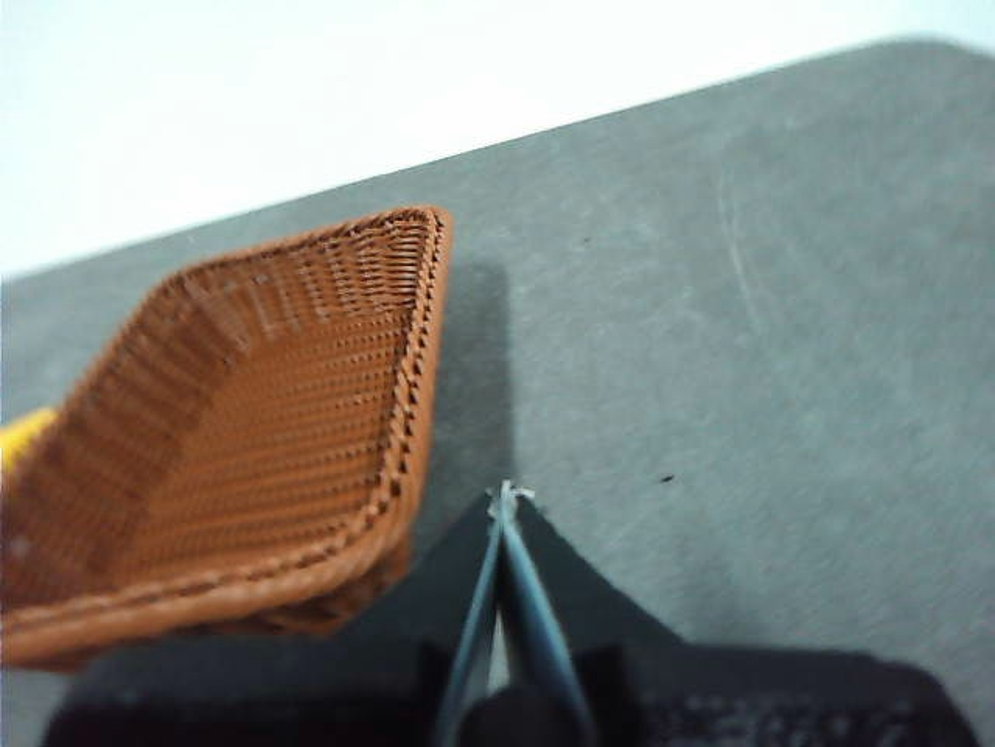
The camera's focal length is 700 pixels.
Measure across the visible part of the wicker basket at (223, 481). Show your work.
Actual span ≈ 18.5 cm
Opposite edges: (16, 467), (430, 410)
Apparent span = √((430 - 16)² + (467 - 410)²) = 418 px
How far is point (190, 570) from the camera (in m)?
0.31
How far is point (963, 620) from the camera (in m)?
0.21
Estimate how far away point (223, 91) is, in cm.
66.3
